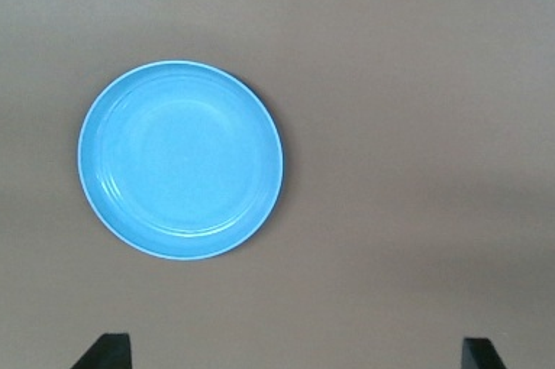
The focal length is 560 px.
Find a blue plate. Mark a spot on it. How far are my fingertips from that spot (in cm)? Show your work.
Where the fingertips would meet: at (301, 348), depth ≈ 16.4 cm
Blue plate: at (178, 148), depth ≈ 56.2 cm
Forward = object depth - fingertip depth = 56.2 - 16.4 = 39.8 cm
Right of the fingertips ≈ -14.9 cm
Down from the fingertips ≈ -5.5 cm
Total distance = √(forward² + right² + down²) = √(39.8² + (-14.9)² + (-5.5)²) = 42.9 cm
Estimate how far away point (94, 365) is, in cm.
12.9
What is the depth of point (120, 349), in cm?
14.5
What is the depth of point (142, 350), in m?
0.602
